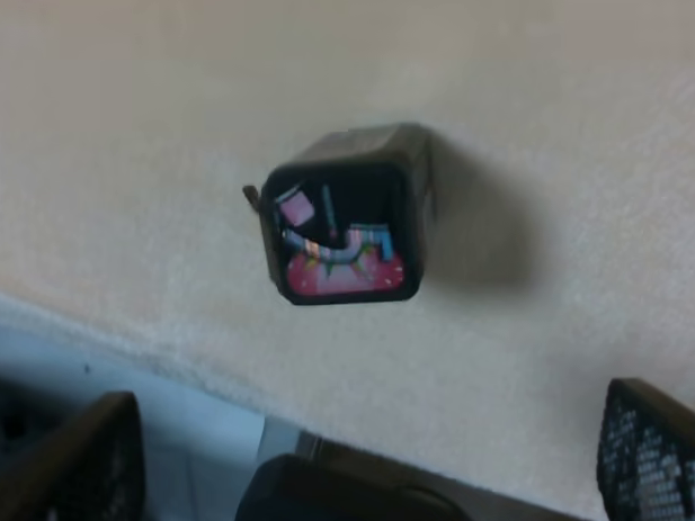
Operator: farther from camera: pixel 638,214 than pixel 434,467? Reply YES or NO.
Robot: NO
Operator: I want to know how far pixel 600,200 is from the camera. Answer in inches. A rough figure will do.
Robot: ~10 in
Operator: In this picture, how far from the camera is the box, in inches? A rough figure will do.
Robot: ~7 in
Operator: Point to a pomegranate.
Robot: No pomegranate in view
